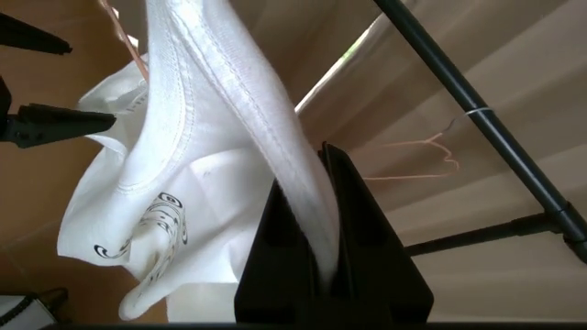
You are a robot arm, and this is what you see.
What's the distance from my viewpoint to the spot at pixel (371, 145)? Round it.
80 cm or so.
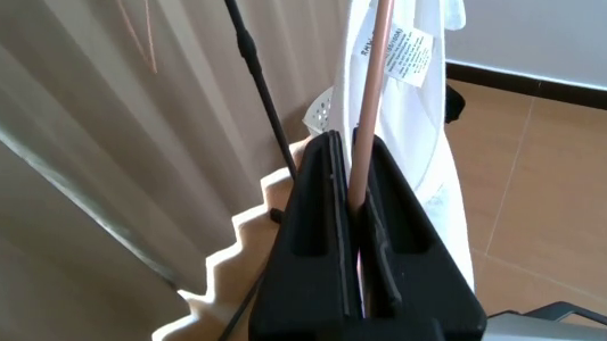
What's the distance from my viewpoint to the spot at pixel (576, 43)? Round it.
135 cm or so.
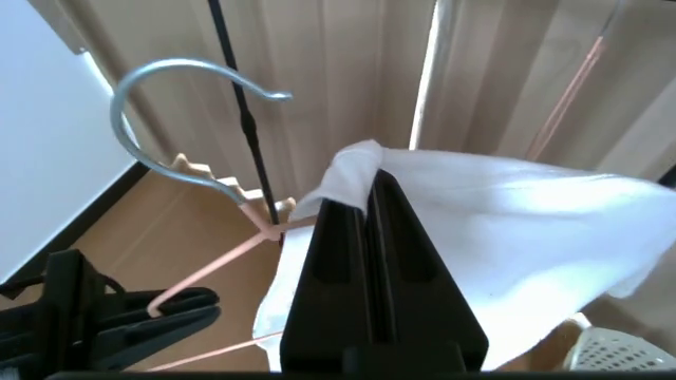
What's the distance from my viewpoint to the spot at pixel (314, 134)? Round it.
111 cm or so.
